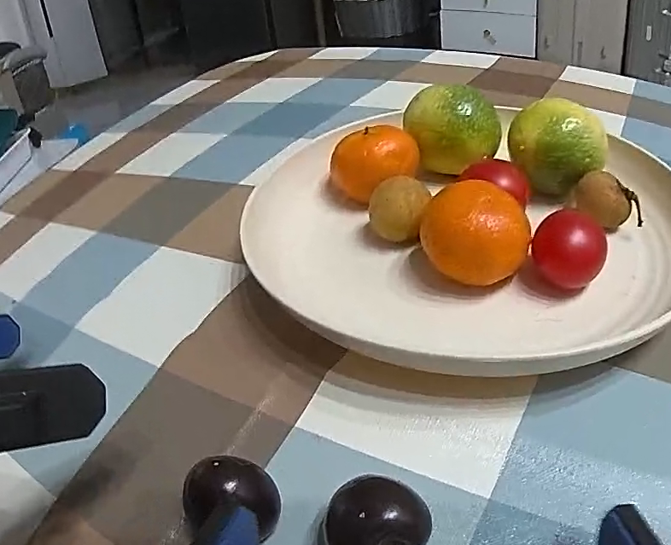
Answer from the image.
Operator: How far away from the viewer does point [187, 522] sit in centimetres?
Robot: 14.2 cm
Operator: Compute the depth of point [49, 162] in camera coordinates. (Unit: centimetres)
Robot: 77.8 cm
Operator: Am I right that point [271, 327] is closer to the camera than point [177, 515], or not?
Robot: no
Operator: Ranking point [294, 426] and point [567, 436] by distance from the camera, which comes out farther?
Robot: point [294, 426]
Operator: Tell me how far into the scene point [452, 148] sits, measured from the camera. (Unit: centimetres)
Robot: 24.6 cm
